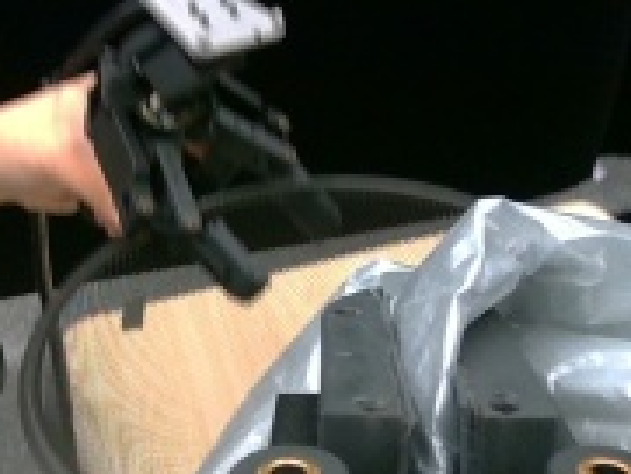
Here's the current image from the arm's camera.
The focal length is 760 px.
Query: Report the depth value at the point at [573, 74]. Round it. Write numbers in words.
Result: One hundred seventy-two centimetres.
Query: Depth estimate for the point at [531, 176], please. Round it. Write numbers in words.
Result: One hundred eighty-four centimetres.
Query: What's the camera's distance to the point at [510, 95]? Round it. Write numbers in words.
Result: One hundred sixty-nine centimetres.
